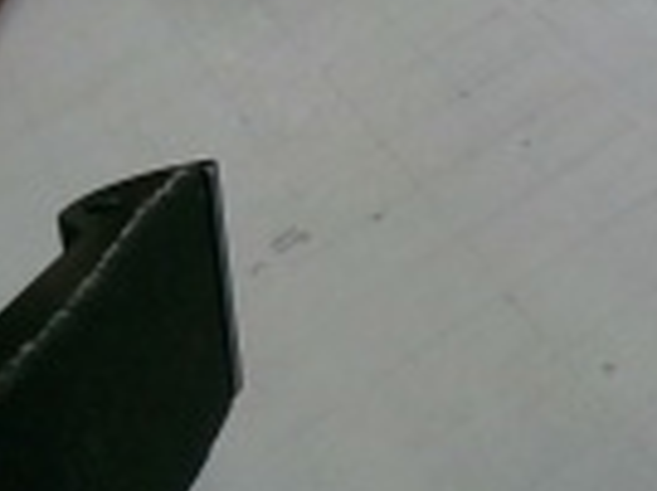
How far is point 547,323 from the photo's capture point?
21.0cm

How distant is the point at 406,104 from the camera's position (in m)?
0.265

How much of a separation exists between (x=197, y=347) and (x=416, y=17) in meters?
0.204

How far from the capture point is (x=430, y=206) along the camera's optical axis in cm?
24.1

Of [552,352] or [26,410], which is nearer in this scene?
[26,410]

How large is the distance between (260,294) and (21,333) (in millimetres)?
164

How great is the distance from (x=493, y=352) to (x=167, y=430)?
0.421 feet

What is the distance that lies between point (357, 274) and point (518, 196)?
1.54 inches

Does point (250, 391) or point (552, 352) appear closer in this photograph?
point (552, 352)

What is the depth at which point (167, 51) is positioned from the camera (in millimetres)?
312

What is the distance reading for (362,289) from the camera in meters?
0.233

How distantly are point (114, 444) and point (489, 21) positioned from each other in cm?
21.2

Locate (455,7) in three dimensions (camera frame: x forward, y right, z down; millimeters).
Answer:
(282, 34, -64)

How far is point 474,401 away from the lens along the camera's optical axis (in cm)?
20.6

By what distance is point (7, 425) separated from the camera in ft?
0.239

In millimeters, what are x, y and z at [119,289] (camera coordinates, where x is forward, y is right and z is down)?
(86, -15, 3)

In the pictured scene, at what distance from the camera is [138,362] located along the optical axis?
0.087m

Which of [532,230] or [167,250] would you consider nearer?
[167,250]

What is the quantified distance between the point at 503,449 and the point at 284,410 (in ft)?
0.154

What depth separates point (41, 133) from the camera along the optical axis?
0.306 meters

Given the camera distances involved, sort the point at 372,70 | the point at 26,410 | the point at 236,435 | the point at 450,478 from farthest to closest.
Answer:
the point at 372,70
the point at 236,435
the point at 450,478
the point at 26,410

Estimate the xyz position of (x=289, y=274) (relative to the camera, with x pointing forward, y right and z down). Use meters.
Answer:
(0.243, -0.007, 0.006)

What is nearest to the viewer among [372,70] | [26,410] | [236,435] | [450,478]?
[26,410]
